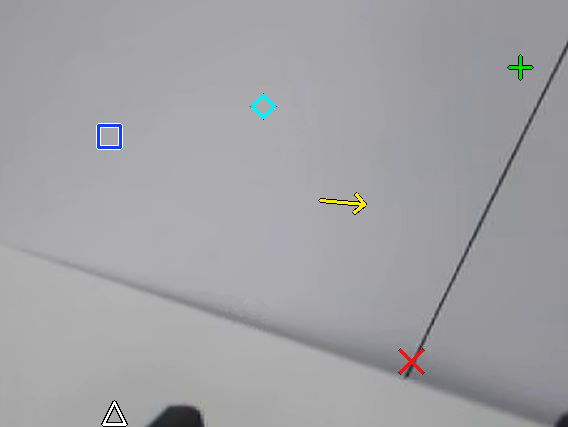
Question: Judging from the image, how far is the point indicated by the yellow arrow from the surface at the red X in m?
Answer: 0.154 m

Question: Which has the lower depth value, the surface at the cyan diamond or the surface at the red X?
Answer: the surface at the cyan diamond

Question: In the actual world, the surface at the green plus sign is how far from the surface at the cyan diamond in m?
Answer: 0.179 m

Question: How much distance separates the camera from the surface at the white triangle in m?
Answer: 0.542 m

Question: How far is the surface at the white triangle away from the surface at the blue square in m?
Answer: 0.201 m

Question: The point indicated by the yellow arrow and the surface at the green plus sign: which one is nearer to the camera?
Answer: the surface at the green plus sign

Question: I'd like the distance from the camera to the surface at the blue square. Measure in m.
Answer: 0.595 m

